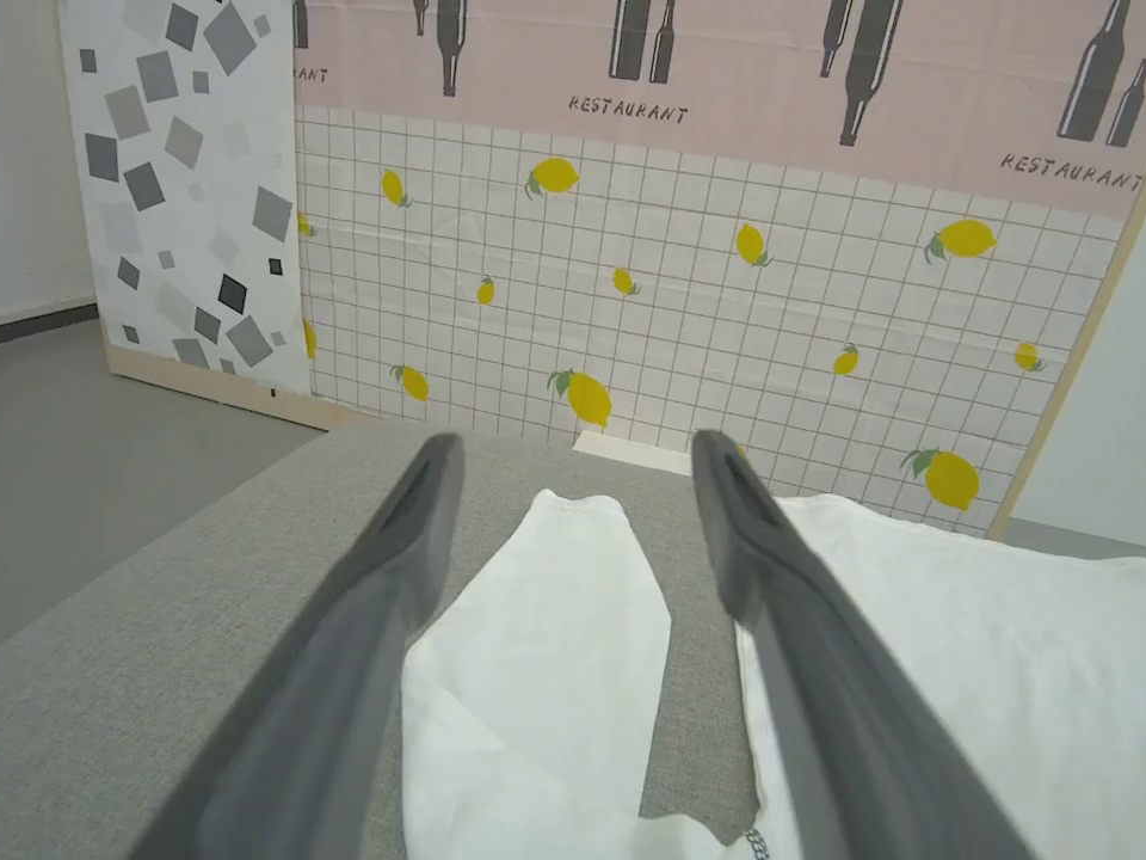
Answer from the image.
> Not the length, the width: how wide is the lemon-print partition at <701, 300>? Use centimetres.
46.9 cm
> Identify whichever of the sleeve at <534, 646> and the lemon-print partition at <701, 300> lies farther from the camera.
The lemon-print partition
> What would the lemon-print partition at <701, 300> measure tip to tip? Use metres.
1.269 m
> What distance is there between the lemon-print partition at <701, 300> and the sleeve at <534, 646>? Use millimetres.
743 mm
